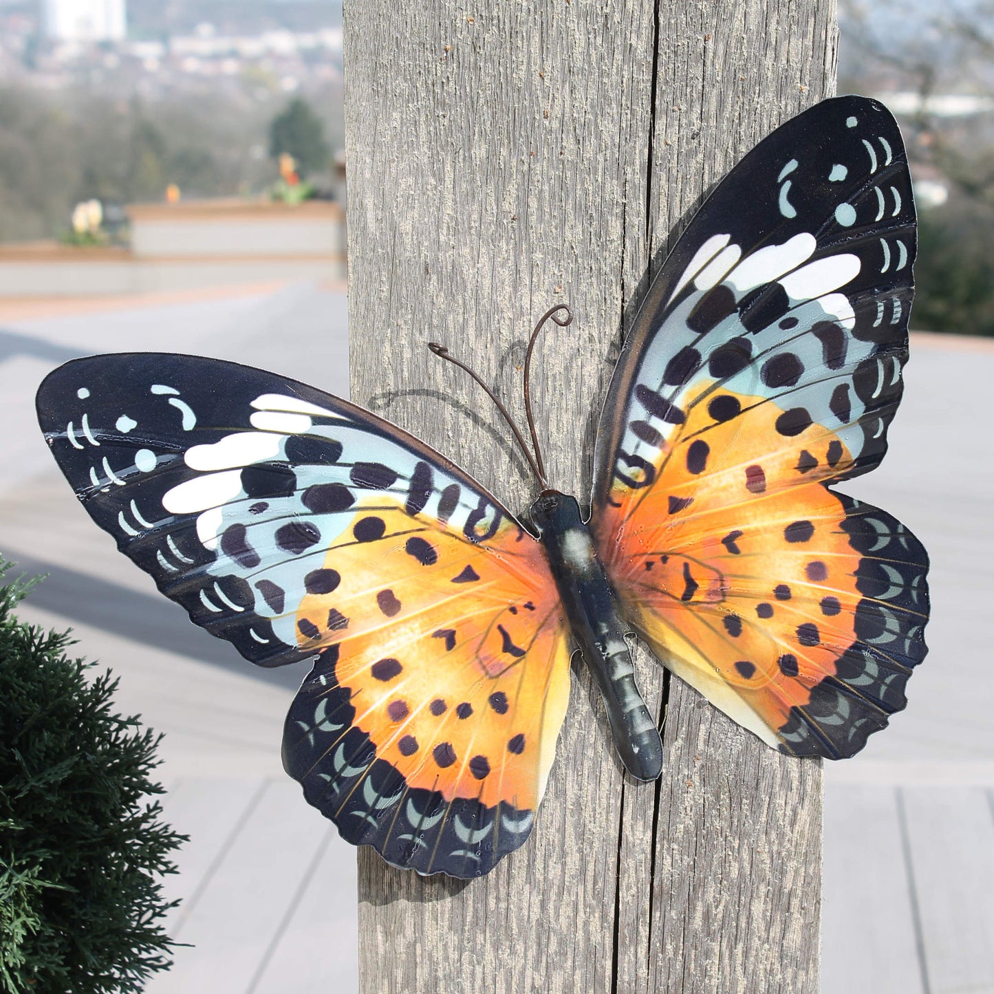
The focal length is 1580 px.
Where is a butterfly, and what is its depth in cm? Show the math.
Location: (556, 580)
Edges: (211, 633), (897, 406)
Size in pixels = sqrt((897 - 211)^2 + (633 - 406)^2) = 723 px
Physical size: about 28.0 cm
Depth = focal length * physical size / size in pixels = 1580 * 28.0 / 723 = 61.2 cm
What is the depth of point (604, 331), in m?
0.634
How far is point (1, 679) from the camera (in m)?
0.711
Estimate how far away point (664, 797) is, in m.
0.653
